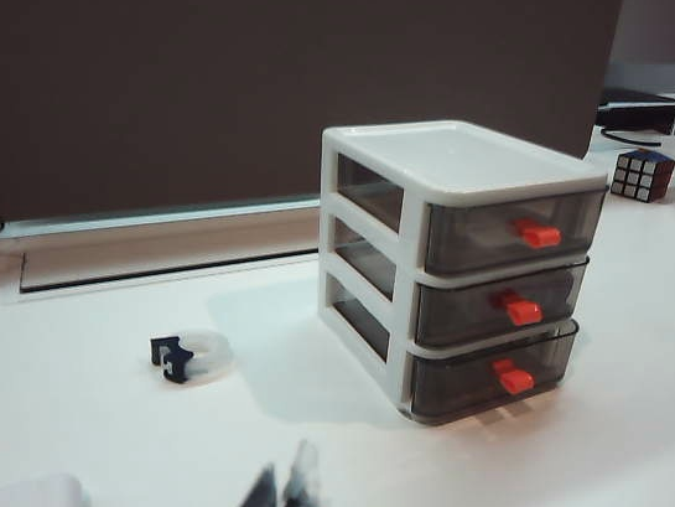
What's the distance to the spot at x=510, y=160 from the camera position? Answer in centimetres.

36.2 cm

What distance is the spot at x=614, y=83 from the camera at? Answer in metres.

1.385 m

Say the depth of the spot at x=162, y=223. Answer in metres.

0.668 m

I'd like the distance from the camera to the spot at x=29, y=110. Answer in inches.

23.1 in

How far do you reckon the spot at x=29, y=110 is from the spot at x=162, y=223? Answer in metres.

0.177 m

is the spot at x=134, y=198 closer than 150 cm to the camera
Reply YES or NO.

YES

